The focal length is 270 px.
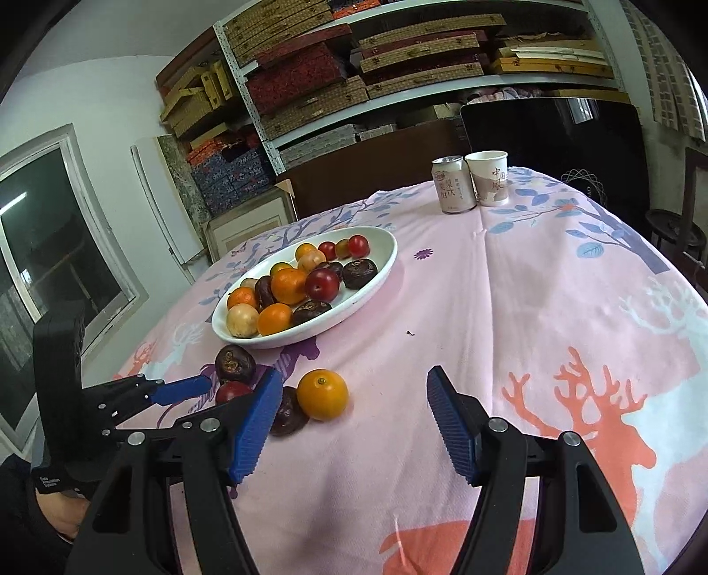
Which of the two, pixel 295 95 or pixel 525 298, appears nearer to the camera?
pixel 525 298

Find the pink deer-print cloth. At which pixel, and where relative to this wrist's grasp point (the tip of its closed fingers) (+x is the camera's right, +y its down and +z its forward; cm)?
(553, 287), offset (17.4, -4.9, 6.6)

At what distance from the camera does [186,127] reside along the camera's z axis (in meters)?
1.167

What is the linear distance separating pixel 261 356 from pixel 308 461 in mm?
148

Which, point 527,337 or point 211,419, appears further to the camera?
point 527,337

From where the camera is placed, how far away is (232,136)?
1.415 meters

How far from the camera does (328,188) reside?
1226 millimetres

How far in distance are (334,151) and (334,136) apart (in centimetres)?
9.5

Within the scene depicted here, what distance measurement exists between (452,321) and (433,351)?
3.5 cm

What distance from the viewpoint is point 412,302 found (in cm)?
26.8

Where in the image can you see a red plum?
(232,391)

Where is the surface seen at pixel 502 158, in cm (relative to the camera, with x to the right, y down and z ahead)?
(22.4, -21.9, 33.3)

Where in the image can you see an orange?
[322, 393]

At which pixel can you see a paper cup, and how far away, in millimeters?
[488, 178], 360 millimeters

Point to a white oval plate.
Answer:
(380, 270)

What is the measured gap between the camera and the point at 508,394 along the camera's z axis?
0.148 meters

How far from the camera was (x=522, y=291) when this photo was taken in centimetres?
21.3

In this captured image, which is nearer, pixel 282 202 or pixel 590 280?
pixel 590 280

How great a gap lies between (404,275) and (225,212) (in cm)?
142.0

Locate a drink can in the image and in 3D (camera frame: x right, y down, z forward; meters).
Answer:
(453,185), at (0.157, -0.186, 0.389)

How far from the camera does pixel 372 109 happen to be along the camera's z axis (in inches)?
39.12

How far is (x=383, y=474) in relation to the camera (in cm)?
13.9

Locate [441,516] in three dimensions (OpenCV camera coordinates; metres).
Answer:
(0.045, 0.113, 0.104)
